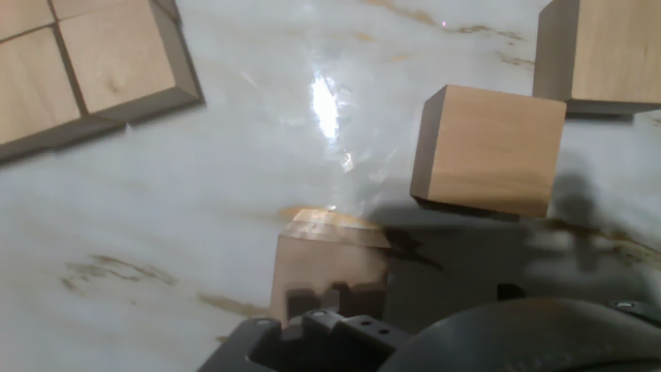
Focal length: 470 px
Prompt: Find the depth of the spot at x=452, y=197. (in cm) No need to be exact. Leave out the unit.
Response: 23

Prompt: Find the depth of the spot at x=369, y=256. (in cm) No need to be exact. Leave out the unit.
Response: 23

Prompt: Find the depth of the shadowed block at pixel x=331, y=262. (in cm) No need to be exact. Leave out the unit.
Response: 23

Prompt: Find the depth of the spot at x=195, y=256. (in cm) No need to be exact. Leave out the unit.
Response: 29

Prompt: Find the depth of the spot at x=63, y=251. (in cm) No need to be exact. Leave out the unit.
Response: 29

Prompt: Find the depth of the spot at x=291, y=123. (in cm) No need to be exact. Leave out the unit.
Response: 29

